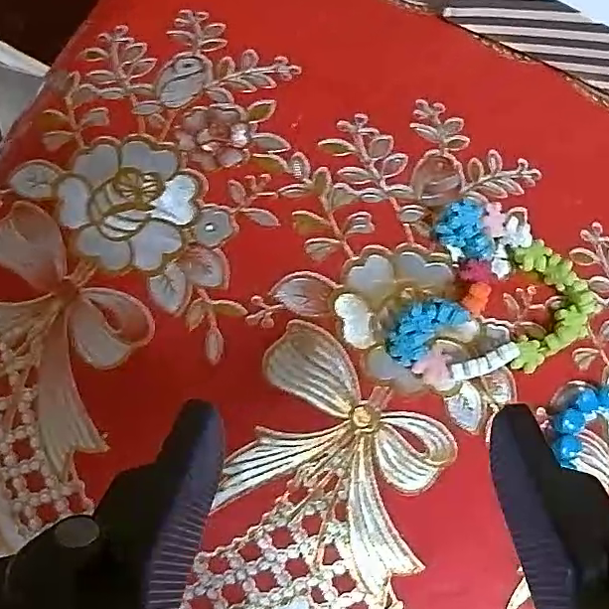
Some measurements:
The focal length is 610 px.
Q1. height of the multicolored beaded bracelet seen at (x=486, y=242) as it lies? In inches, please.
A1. 0.6

